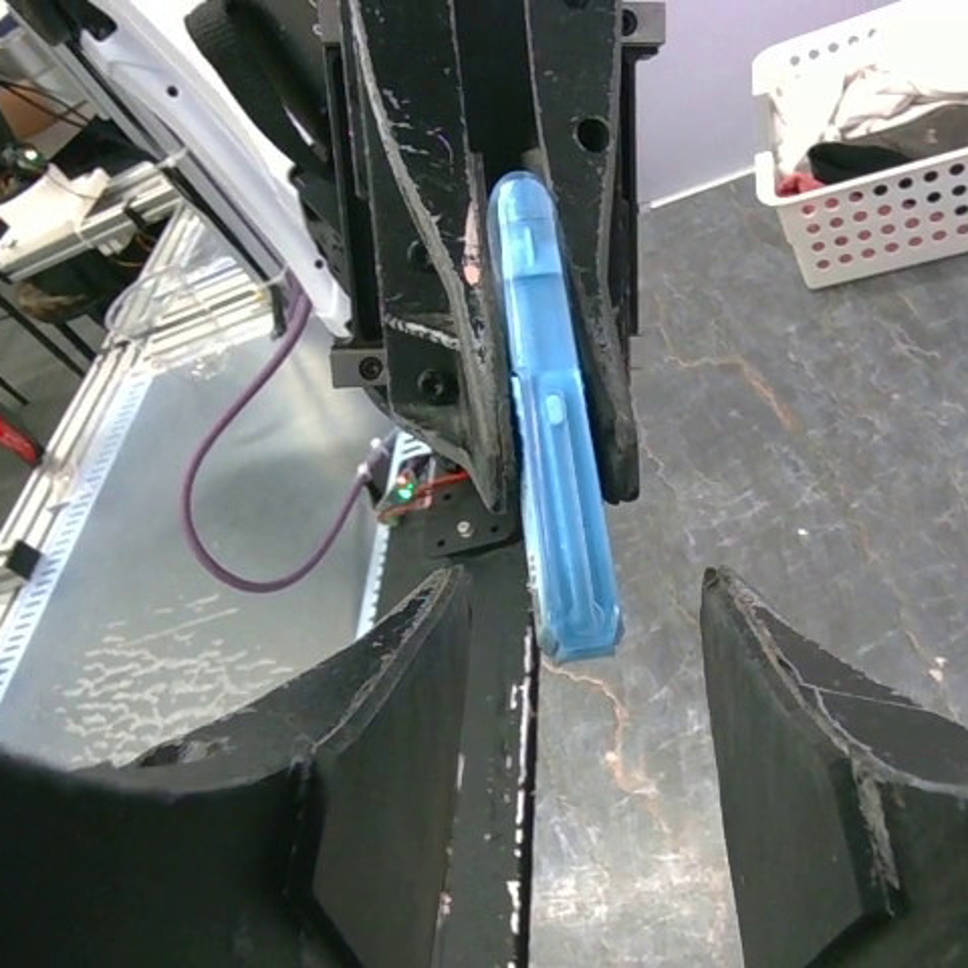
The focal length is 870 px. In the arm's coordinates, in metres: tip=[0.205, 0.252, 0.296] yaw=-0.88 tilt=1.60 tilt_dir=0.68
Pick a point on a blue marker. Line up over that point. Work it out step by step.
Blue marker: at (571, 569)
Spot straight below the gripper: (585, 584)
Error right in the image ≈ 0.003 m
Error up in the image ≈ -0.005 m
Image right, in the arm's axes = (cos(yaw), sin(yaw)) = (cos(-0.88), sin(-0.88)) = (0.637, -0.771)
Image up, in the arm's axes = (-sin(yaw), cos(yaw)) = (0.771, 0.637)
Move = error right × image right + error up × image up = 0.003 × (0.637, -0.771) + (-0.005) × (0.771, 0.637) = (-0.002, -0.005) m
Goal = tip + move = (0.205, 0.252) + (-0.002, -0.005) = (0.203, 0.247) m
Distance to move = √((-0.002)² + (-0.005)²) = 0.005 m
Lined up before the move (within 0.02 m)? 0.005 < 0.02, so yes
